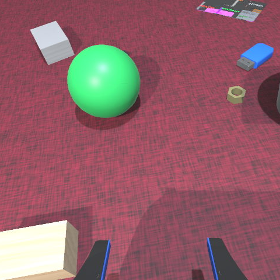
Question: How big is the gap between the gripper tips and the ball at column 103, row 81? (Unit: cm) Round it. Format: JSON
Answer: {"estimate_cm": 14}

Question: Say whether the arm needs to shift left or right to align with the block at column 31, row 253. Format: JSON
Answer: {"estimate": "left"}

Question: Which way is the card at column 233, row 8 from the fingertips, left or right, and how far? (Unit: cm) Round it. Format: JSON Count right as positive.
Answer: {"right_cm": 11}

Question: Compute the x-y correction (end-effector frame, no approach) needed to point the gripper at the plug at column 255, row 56. (Unit: cm) Round it. Format: JSON Positive means right and down.
Answer: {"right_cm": 11, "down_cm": -5}

Question: Estimate the vertical offset, in the gripper's frame, from the end-effector axis to the nut at column 237, row 92. (Unit: cm) Round it. Format: JSON Use signs: + is down.
Answer: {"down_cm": -2}

Question: How far should the end effector advance along its axis to be level with the card at column 233, row 8? (Unit: cm) Round it. Format: JSON
Answer: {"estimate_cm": 33}

Question: How far should the hand move laterally to line up with the nut at column 237, row 92? (Unit: cm) Round it. Format: JSON Count right as positive.
Answer: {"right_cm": 8}

